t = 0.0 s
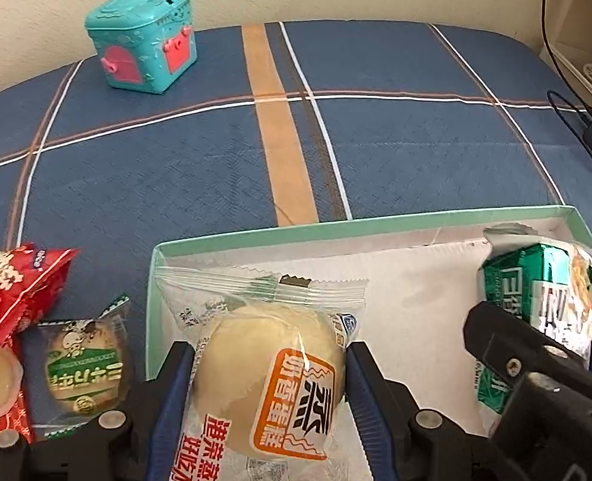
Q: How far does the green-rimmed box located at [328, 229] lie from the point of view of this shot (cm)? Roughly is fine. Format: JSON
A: {"answer_cm": 20}
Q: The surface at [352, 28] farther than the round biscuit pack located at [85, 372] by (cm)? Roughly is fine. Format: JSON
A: {"answer_cm": 22}
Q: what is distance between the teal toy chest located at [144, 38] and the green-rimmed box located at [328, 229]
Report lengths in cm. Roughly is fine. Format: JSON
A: {"answer_cm": 21}
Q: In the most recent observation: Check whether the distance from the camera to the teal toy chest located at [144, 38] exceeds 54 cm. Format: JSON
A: {"answer": false}
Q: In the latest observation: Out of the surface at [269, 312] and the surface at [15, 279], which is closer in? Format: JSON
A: {"answer": "surface at [269, 312]"}
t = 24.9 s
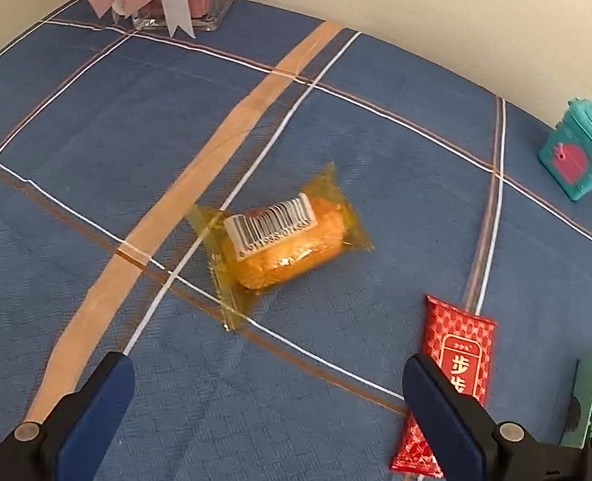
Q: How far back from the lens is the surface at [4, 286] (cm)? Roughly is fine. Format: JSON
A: {"answer_cm": 20}
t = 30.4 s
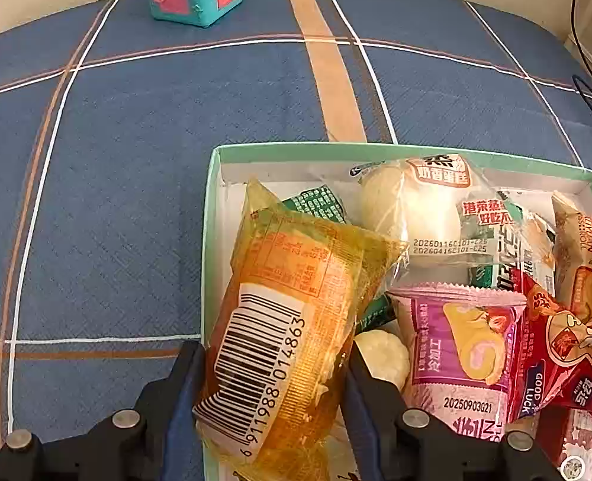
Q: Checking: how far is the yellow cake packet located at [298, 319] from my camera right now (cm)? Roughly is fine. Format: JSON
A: {"answer_cm": 10}
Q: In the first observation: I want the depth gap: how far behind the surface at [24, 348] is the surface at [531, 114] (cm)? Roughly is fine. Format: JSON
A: {"answer_cm": 15}
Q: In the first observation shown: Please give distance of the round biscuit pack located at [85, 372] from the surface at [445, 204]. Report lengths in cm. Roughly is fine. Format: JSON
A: {"answer_cm": 25}
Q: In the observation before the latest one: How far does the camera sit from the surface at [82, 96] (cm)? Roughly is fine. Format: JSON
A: {"answer_cm": 30}
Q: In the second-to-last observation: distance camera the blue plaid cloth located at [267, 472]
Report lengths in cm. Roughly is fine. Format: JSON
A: {"answer_cm": 18}
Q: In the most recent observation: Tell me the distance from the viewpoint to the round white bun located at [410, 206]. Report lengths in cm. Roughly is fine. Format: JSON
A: {"answer_cm": 15}
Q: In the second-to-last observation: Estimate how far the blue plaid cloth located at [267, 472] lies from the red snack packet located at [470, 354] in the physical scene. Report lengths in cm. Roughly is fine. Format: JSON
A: {"answer_cm": 15}
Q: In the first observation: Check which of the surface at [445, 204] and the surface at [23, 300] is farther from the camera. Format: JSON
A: {"answer": "surface at [445, 204]"}
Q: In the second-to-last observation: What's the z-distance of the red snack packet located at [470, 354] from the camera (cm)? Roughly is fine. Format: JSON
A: {"answer_cm": 22}
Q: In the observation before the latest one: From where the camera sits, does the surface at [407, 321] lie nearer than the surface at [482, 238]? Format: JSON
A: {"answer": true}
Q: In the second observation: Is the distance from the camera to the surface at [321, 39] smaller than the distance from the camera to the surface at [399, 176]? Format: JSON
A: {"answer": false}
